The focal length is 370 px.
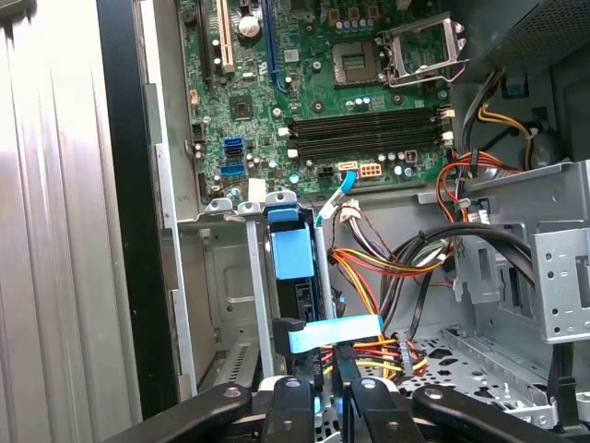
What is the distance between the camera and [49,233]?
1.180 feet

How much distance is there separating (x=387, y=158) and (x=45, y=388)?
0.401 metres

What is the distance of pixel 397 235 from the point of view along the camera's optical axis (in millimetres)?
359

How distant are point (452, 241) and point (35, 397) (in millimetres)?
421

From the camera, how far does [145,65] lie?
7.51 inches

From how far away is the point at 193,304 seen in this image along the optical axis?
0.293 meters

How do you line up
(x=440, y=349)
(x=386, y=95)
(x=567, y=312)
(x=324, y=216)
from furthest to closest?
(x=386, y=95)
(x=440, y=349)
(x=324, y=216)
(x=567, y=312)

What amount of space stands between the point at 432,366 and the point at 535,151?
0.228m

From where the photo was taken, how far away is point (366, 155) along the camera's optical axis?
13.52 inches

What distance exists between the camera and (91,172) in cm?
36.1

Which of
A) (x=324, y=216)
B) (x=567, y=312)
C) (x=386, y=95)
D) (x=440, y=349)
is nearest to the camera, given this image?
(x=567, y=312)

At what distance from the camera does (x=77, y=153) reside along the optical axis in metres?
0.361

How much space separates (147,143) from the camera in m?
0.185

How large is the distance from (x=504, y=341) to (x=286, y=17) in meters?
0.351

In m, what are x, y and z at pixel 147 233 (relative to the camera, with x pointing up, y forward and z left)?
(-0.004, 0.184, 0.075)

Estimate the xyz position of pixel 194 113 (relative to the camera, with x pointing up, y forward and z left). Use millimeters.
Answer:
(106, 343, 95)

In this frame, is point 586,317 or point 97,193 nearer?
point 586,317

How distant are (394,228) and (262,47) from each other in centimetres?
21.6

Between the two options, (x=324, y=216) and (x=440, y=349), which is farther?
(x=440, y=349)

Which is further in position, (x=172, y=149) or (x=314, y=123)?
(x=314, y=123)

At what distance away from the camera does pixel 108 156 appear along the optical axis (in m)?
0.362

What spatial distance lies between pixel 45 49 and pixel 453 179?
42.4cm

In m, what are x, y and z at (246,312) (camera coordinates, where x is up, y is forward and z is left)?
(-0.084, 0.355, 0.047)
